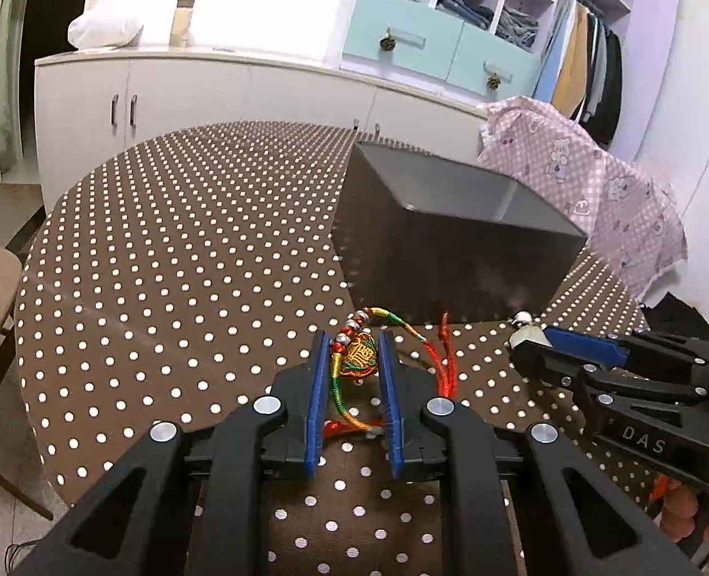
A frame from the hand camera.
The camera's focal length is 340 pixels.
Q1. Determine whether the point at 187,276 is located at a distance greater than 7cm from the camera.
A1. yes

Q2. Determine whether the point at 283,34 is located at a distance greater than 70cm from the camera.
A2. yes

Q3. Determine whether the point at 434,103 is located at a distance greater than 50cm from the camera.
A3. yes

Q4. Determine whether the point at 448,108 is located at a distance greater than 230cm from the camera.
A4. no

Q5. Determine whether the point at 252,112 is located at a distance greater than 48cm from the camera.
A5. yes

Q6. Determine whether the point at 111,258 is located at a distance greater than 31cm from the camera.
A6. no

